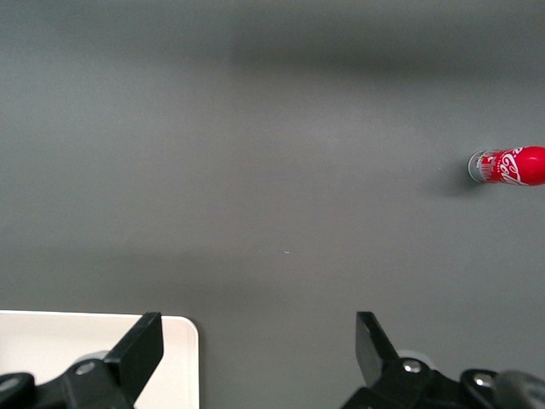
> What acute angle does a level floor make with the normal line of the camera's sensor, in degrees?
84
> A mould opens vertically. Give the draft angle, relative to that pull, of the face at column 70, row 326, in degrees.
89
